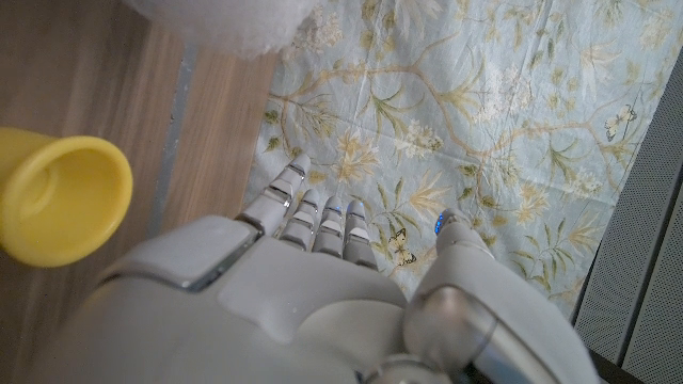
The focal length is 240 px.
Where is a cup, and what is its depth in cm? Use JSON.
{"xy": [65, 175], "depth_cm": 12.3}
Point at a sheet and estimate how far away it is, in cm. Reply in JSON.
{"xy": [467, 105], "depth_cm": 49.7}
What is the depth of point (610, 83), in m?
0.535
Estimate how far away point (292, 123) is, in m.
0.479
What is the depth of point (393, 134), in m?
0.504
